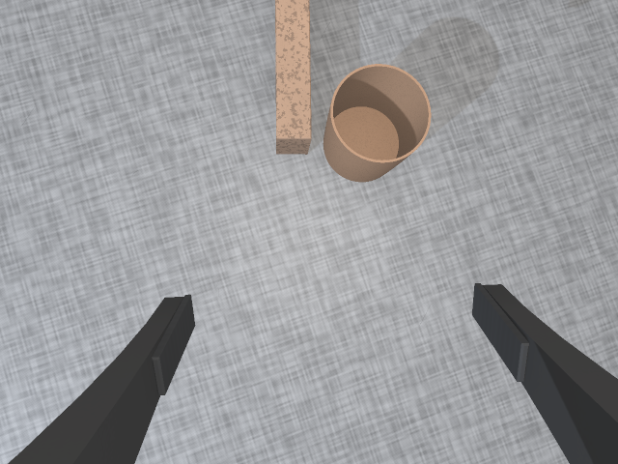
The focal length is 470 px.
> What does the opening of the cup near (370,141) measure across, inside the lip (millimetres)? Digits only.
68
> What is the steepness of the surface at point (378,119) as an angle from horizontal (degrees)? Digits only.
0
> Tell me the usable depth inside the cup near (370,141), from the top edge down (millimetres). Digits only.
72
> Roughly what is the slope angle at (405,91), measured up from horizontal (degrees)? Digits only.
89
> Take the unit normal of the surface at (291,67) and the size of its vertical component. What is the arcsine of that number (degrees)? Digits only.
90
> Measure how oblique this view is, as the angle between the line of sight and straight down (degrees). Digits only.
7
